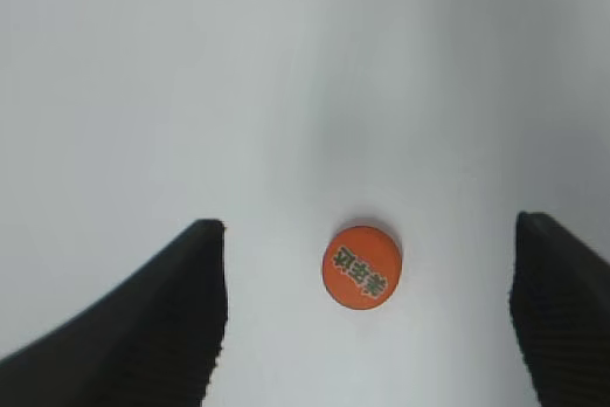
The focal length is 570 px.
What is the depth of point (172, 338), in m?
0.09
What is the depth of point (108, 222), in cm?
22.3
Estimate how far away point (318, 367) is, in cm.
21.4
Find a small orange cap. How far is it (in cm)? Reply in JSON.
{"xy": [362, 264], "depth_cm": 19.8}
